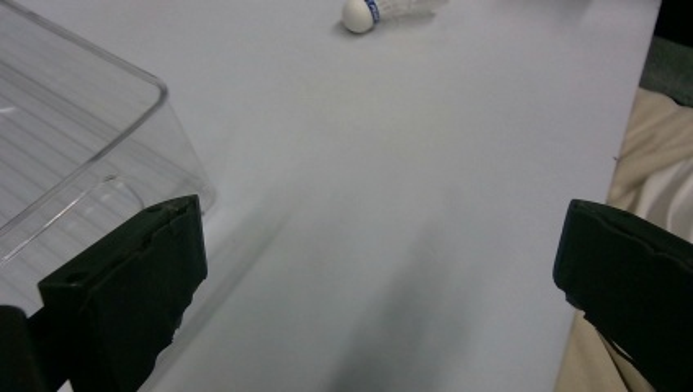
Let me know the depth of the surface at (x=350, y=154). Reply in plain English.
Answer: The camera is separated from the surface at (x=350, y=154) by 21.9 centimeters.
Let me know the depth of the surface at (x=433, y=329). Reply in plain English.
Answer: The camera is separated from the surface at (x=433, y=329) by 17.0 centimeters.
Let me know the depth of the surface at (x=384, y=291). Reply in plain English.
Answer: The camera is separated from the surface at (x=384, y=291) by 17.8 centimeters.
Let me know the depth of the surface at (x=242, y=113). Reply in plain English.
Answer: The camera is separated from the surface at (x=242, y=113) by 23.2 centimeters.
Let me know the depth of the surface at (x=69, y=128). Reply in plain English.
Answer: The camera is separated from the surface at (x=69, y=128) by 21.9 centimeters.
